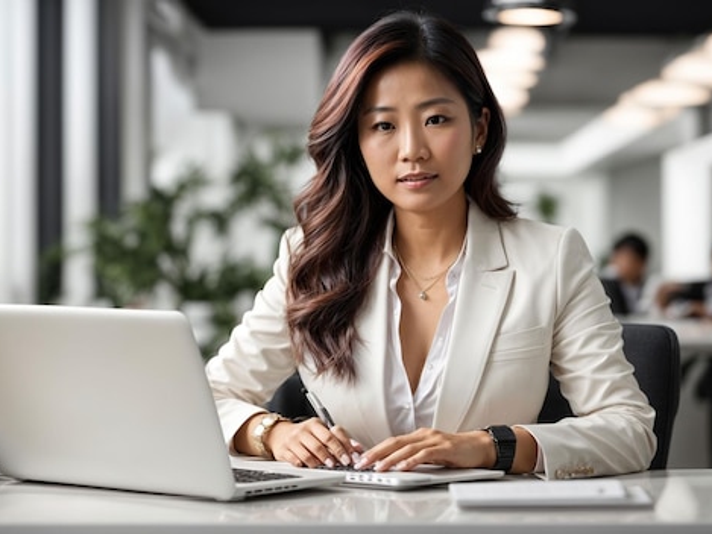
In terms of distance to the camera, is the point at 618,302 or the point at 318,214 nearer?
the point at 318,214

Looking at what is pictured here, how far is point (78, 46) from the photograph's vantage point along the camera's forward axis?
9122 mm

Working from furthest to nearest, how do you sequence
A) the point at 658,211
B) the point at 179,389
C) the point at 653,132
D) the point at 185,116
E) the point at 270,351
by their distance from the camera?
the point at 658,211, the point at 653,132, the point at 185,116, the point at 270,351, the point at 179,389

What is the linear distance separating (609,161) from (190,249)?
13541 millimetres

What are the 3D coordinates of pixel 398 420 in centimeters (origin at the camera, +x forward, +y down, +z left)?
(239, 28, -8)

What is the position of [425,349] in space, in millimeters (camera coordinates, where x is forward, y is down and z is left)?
(2439, 151, -128)

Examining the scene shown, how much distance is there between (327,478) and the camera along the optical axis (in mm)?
1834

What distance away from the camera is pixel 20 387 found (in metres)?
1.90

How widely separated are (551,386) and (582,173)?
21087 millimetres

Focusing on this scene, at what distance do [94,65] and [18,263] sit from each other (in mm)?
2145

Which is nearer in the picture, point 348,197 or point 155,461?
point 155,461

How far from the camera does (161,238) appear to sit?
8076 mm

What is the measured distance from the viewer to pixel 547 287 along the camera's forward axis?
7.62 ft

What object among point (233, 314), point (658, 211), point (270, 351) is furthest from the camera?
point (658, 211)

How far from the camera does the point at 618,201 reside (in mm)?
22861

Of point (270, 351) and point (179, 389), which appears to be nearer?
point (179, 389)

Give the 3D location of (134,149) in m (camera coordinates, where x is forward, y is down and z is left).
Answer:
(9.80, -0.87, 1.64)

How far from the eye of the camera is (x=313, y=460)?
6.80 ft

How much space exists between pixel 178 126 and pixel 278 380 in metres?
10.2

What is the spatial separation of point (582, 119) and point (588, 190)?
671cm

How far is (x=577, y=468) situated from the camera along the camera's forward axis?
206 centimetres

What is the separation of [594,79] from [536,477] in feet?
41.0

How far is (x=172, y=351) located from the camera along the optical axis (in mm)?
1702
